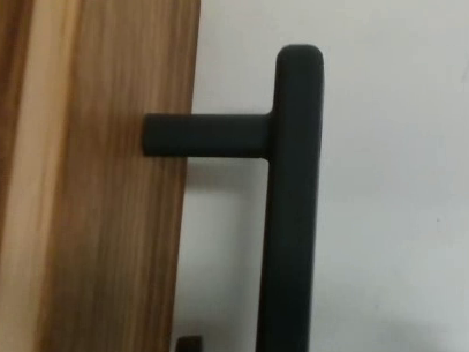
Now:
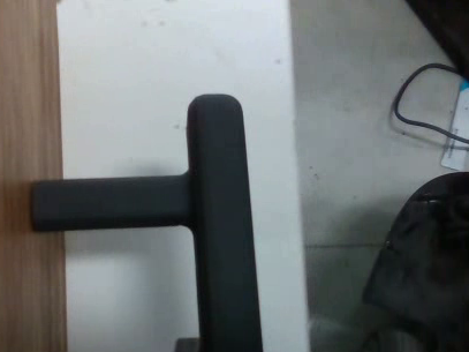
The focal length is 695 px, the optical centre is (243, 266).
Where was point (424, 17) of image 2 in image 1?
out of view
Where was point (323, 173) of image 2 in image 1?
out of view
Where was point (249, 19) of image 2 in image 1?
out of view
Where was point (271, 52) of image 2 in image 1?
out of view
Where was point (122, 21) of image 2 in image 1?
out of view
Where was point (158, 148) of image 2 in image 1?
out of view
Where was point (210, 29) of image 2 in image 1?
out of view
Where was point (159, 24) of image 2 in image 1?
out of view
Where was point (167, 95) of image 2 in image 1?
out of view
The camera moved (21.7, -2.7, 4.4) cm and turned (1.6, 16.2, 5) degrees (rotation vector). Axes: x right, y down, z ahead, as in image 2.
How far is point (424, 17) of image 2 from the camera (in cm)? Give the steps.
Same point in image 1: out of view, so can't triangulate
Depth: about 90.7 cm
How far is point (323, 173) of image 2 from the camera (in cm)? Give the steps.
Same point in image 1: out of view, so can't triangulate
Depth: about 84.0 cm
